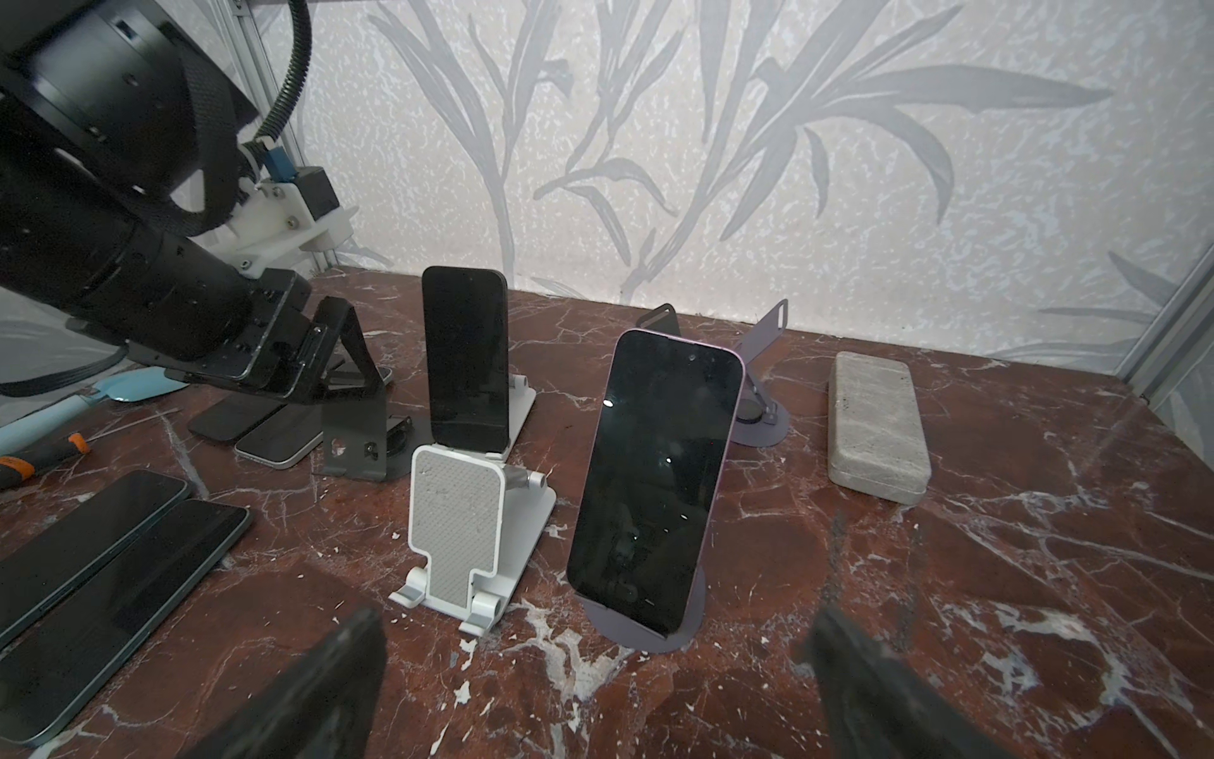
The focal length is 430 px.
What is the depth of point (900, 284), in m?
0.533
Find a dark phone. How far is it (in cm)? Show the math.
Position in the image: (656, 481)
Edges: (620, 613), (684, 340)
Span in the image = √((684 − 620)² + (613 − 340)²) = 280 px
Physical span ≈ 14.3 cm
Distance from the camera = focal length × physical span / span in the image = 430 × 14.3 / 280 = 22.0 cm
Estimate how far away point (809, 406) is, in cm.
44.0
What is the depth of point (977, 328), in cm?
52.7
